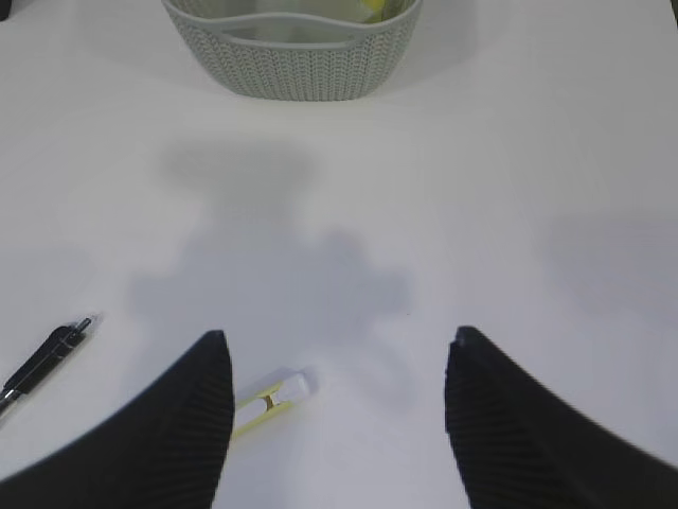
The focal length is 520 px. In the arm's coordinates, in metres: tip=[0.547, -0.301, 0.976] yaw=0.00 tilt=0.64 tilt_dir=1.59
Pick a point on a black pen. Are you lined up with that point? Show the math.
Black pen: pixel (65, 339)
Spot straight below the gripper: (333, 346)
Error right in the image ≈ -0.153 m
Error up in the image ≈ 0.005 m
Image right, in the arm's axes = (cos(yaw), sin(yaw)) = (cos(0.00), sin(0.00)) = (1.000, 0.000)
Image up, in the arm's axes = (-sin(yaw), cos(yaw)) = (0.000, 1.000)
Move = error right * image right + error up * image up = -0.153 * (1.000, 0.000) + 0.005 * (0.000, 1.000) = (-0.153, 0.005) m
Target = tip + move = (0.547, -0.301) + (-0.153, 0.005) = (0.394, -0.296) m
Distance to move = sqrt((-0.153)^2 + 0.005^2) = 0.153 m
Lined up (within 0.02 m)? 0.153 >= 0.02, so no
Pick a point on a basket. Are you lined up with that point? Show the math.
Basket: pixel (267, 55)
Spot straight below the gripper: (333, 346)
Error right in the image ≈ -0.036 m
Error up in the image ≈ 0.159 m
Image right, in the arm's axes = (cos(yaw), sin(yaw)) = (cos(0.00), sin(0.00)) = (1.000, 0.000)
Image up, in the arm's axes = (-sin(yaw), cos(yaw)) = (0.000, 1.000)
Move = error right * image right + error up * image up = -0.036 * (1.000, 0.000) + 0.159 * (0.000, 1.000) = (-0.036, 0.159) m
Target = tip + move = (0.547, -0.301) + (-0.036, 0.159) = (0.511, -0.142) m
Distance to move = sqrt((-0.036)^2 + 0.159^2) = 0.163 m
Lined up (within 0.02 m)? 0.163 >= 0.02, so no
